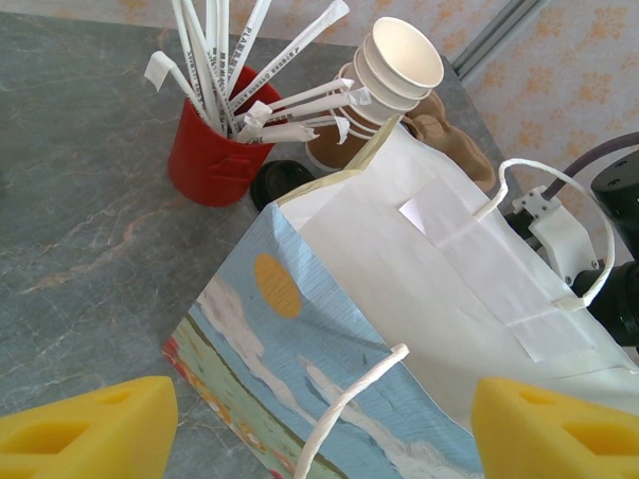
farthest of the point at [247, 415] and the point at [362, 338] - The point at [247, 415]
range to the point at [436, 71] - 426 mm
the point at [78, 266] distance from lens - 368 mm
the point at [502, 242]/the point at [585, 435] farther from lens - The point at [502, 242]
